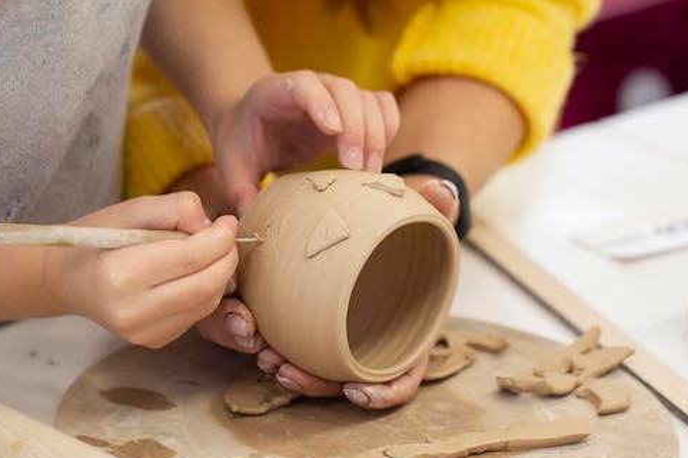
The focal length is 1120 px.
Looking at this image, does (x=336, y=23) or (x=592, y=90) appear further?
(x=592, y=90)

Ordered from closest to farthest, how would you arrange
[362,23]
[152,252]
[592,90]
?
[152,252]
[362,23]
[592,90]

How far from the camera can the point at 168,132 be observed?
1.10m

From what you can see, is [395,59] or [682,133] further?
[682,133]

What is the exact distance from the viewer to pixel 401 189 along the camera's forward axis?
29.9 inches

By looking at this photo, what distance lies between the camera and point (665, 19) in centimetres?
207

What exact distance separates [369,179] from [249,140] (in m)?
0.17

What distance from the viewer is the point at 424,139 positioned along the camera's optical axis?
105cm

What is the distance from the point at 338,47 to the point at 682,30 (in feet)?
3.58

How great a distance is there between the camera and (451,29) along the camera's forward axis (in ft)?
3.70

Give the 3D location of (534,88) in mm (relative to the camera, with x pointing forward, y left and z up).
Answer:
(1109, -188, 140)

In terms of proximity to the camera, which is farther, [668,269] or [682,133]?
[682,133]

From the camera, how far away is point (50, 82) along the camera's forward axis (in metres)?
0.84

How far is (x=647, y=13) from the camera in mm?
2049

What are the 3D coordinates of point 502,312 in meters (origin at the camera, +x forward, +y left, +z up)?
(0.97, -0.14, -0.07)

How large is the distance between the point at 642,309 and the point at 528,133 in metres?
0.25

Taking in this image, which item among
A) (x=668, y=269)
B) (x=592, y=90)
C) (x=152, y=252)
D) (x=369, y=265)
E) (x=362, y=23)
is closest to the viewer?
(x=152, y=252)

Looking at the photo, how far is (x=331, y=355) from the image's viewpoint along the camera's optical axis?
28.9 inches

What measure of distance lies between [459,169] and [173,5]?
299mm

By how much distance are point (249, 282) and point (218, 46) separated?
290 millimetres

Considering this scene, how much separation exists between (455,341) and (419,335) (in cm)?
8

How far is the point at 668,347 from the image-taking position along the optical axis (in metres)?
0.91

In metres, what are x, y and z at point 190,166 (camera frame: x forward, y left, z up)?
(1.10, 0.15, 0.06)
